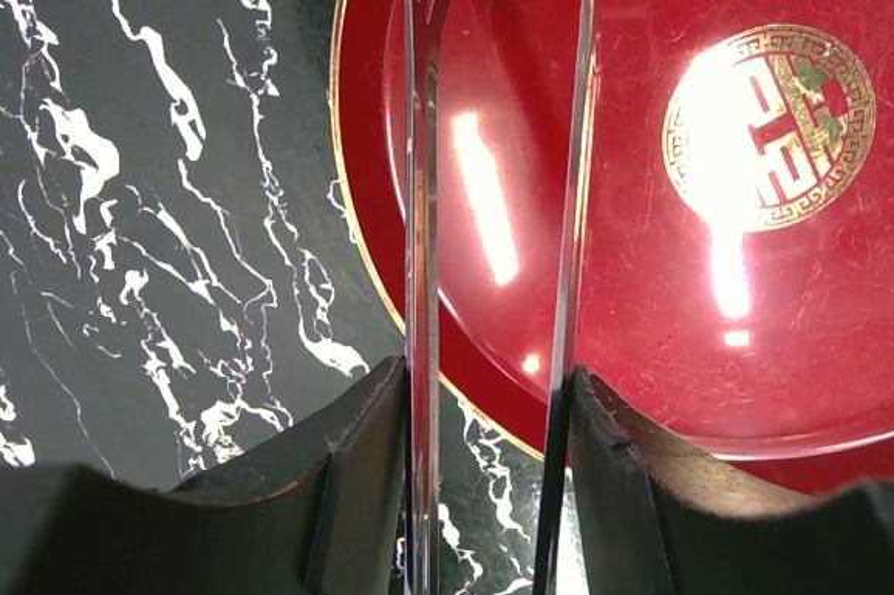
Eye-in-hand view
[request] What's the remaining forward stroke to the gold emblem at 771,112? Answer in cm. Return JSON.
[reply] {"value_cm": 10.4}
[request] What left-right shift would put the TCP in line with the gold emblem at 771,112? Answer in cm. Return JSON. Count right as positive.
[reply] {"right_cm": 9.6}
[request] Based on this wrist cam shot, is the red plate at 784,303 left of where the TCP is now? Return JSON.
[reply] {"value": false}
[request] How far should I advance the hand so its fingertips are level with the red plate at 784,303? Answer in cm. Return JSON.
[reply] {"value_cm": 6.9}
